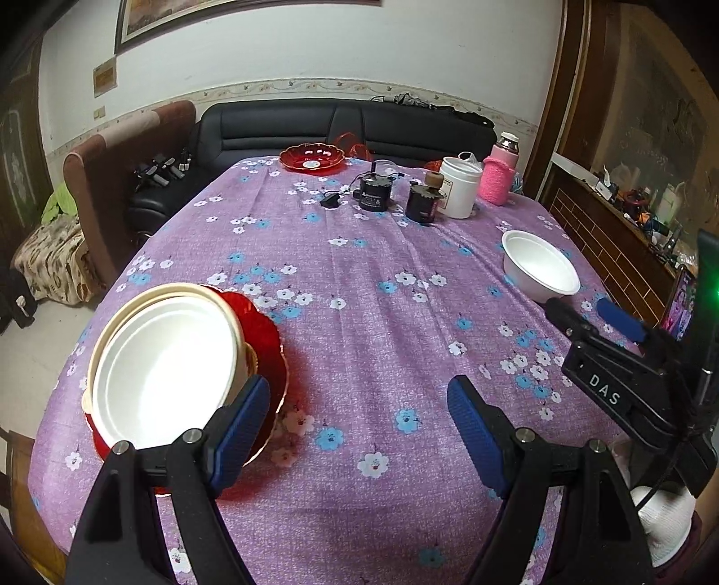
how far apart the surface at (x=552, y=333) and the surface at (x=559, y=373)
It's about 6.5 cm.

Find the depth of the surface at (x=343, y=484).
18.7 cm, roughly.

From the camera, how far is the surface at (x=203, y=207)?
Approximately 44.2 cm.

For this image, determine the depth of the surface at (x=552, y=333).
Looks like 32.1 cm.

Between the surface at (x=461, y=209) and the surface at (x=337, y=411), how far is it?
Somewhere around 44.6 cm.

Is the surface at (x=461, y=209) further away from the camera than the surface at (x=337, y=411)? Answer yes or no.
Yes.

Which is at less depth: the surface at (x=325, y=407) or the surface at (x=559, y=373)?
The surface at (x=325, y=407), by the look of it.

